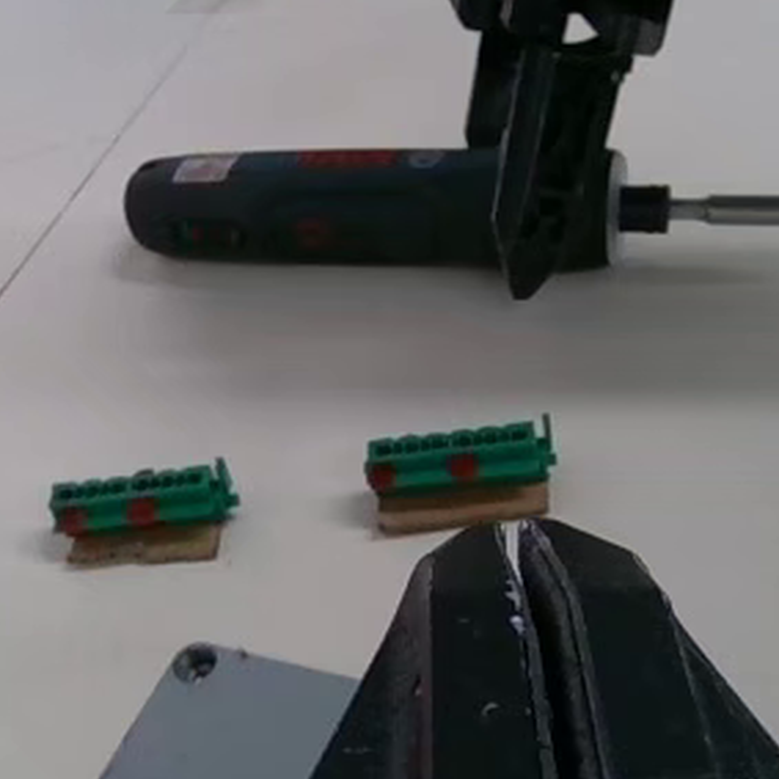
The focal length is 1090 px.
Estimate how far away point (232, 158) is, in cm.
37.0
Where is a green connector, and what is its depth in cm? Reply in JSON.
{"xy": [496, 455], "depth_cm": 27.6}
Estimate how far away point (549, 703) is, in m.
0.070
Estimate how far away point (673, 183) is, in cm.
38.3
